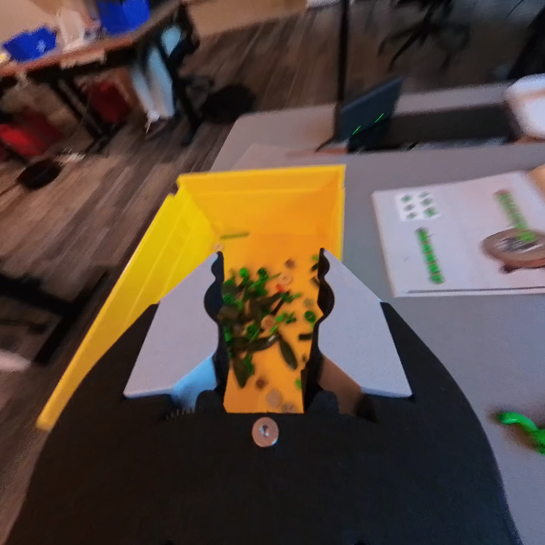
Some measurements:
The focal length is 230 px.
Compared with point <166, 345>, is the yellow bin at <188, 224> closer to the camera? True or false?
False.

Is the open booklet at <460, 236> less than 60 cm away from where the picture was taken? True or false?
True.

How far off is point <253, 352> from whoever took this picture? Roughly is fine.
27 cm.

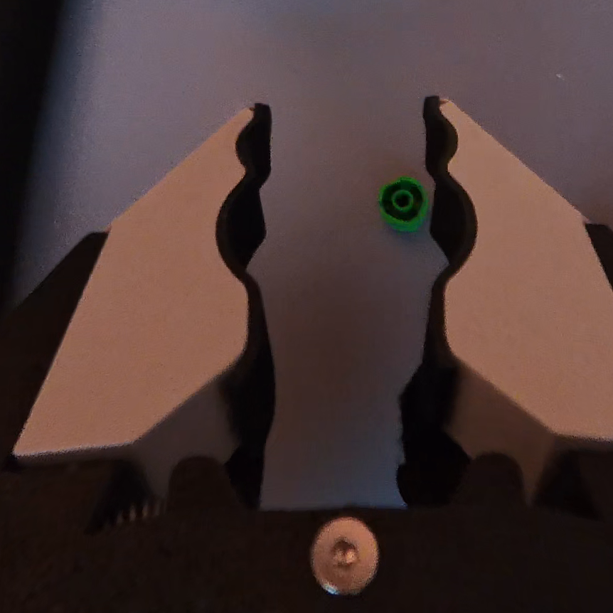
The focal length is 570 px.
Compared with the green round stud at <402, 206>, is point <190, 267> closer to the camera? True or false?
True.

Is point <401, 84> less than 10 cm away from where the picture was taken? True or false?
False.

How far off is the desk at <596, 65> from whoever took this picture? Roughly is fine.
18 cm.

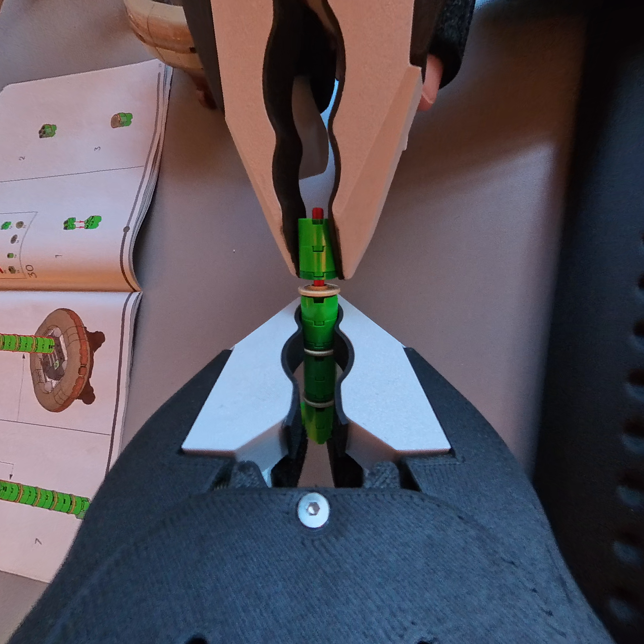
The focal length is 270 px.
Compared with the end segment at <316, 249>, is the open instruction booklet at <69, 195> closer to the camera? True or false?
False.

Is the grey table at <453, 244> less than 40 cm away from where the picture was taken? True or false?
True.

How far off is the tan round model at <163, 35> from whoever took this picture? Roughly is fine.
15 cm.

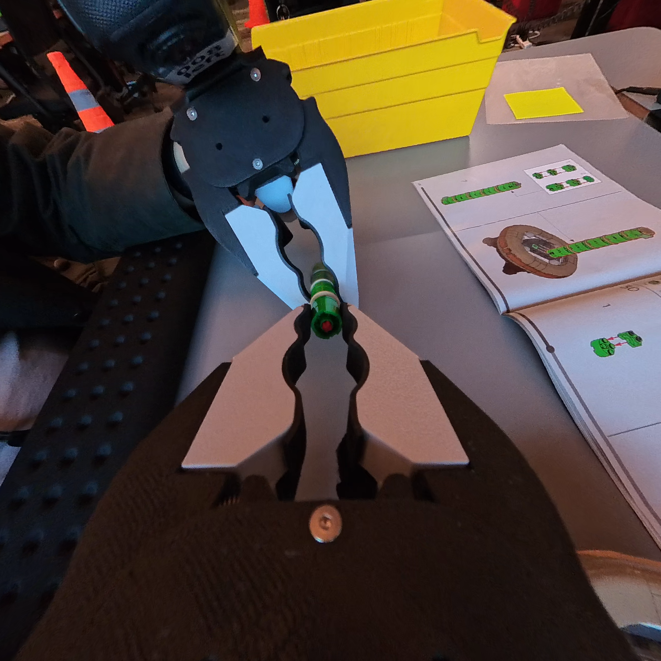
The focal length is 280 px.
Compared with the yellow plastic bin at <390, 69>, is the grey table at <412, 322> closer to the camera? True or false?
True.

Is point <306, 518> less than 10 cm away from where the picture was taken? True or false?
True.

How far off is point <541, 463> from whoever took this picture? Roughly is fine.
16 cm.

